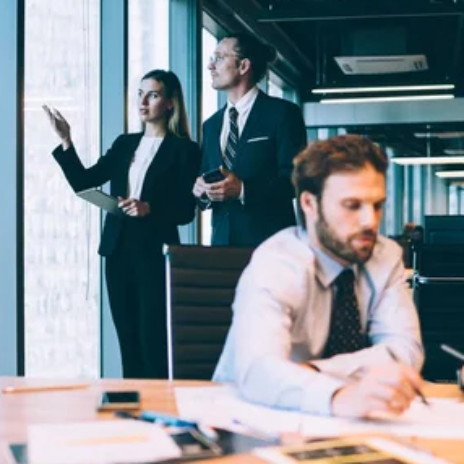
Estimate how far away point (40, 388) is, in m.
1.77
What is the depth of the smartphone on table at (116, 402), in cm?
157.4
